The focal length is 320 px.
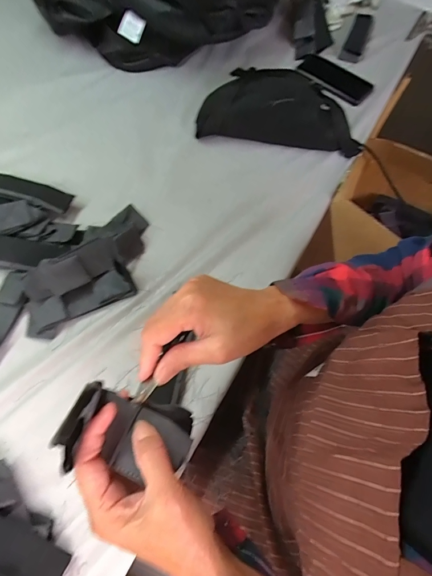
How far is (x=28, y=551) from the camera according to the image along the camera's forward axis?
1.144ft

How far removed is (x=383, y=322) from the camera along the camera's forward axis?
0.281 metres

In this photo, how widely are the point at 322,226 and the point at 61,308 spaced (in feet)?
1.465

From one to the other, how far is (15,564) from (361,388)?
15.62 inches

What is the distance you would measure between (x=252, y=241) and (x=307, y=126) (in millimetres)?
234

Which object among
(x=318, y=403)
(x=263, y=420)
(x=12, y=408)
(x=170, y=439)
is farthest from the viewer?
(x=263, y=420)

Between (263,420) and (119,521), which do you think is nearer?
(119,521)

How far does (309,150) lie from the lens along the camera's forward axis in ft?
2.066

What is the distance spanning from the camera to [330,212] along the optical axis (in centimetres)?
56.5

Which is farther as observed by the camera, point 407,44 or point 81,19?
point 407,44

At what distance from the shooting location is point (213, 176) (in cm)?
58.1

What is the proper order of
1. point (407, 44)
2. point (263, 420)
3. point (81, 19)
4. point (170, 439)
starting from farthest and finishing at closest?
point (407, 44) → point (81, 19) → point (263, 420) → point (170, 439)

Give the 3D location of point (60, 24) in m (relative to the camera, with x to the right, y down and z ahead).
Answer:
(-0.331, -0.560, 0.689)

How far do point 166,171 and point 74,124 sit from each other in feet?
0.726

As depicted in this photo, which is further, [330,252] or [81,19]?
[81,19]

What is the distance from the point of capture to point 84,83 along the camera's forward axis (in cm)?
69.0

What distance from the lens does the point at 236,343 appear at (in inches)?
10.08

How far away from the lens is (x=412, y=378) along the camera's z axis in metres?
0.213

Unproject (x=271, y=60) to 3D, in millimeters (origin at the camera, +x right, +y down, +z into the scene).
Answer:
(146, -599, 853)

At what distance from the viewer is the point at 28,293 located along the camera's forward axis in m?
0.465

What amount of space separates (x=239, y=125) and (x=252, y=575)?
2.149 ft

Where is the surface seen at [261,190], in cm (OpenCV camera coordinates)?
(8.4, -17.9, 59.4)

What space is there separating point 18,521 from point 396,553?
0.392m
